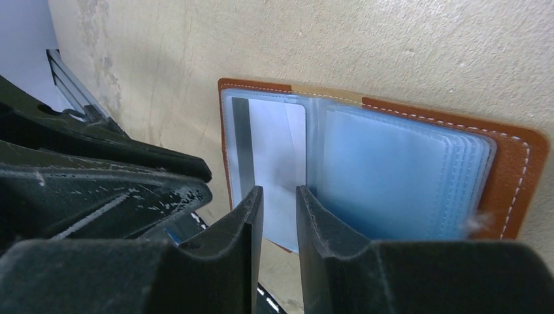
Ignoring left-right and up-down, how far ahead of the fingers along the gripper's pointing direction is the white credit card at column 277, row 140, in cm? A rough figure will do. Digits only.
2
